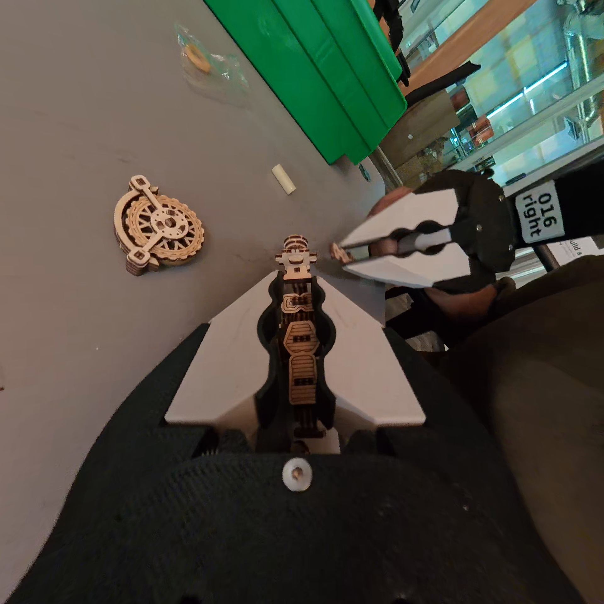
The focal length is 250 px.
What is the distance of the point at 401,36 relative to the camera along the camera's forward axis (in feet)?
3.448

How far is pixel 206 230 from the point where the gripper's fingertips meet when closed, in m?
0.065

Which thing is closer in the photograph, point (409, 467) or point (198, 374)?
point (409, 467)

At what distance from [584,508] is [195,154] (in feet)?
1.064

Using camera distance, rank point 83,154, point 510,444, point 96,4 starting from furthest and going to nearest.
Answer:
point 510,444 → point 96,4 → point 83,154

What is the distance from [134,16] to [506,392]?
0.393 m

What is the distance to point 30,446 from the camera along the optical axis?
0.260ft

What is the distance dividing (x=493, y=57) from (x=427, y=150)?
1.698 m

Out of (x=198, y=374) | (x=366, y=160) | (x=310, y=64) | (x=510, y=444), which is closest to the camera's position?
(x=198, y=374)

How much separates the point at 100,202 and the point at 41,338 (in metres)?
0.065

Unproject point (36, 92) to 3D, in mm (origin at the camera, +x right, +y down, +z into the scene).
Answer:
(-119, -94, 113)

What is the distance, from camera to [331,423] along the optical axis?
0.254 ft

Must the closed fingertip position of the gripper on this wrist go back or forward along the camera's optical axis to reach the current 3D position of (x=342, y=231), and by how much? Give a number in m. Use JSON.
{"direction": "forward", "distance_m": 0.135}

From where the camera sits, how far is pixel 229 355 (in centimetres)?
8.2

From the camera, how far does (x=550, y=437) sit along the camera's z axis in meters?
0.177

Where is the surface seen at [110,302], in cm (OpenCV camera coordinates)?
(-8.1, 0.0, 10.7)

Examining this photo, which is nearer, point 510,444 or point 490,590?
point 490,590

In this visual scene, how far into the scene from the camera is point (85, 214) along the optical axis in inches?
4.37

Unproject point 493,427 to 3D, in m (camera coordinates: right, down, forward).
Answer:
(0.160, 0.105, 0.212)

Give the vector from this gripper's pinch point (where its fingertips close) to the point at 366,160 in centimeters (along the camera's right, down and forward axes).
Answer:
(11.4, -23.6, 29.7)

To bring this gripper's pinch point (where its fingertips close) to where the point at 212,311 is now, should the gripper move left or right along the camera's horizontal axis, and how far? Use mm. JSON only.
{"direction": "left", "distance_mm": 49}

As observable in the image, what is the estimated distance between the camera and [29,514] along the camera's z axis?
0.075 m

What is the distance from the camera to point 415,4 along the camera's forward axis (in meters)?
1.919

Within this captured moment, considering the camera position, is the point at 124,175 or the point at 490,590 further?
the point at 124,175

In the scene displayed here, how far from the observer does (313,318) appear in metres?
0.141

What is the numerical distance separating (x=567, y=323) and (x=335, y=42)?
0.326m

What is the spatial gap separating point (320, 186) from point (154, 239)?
0.221m
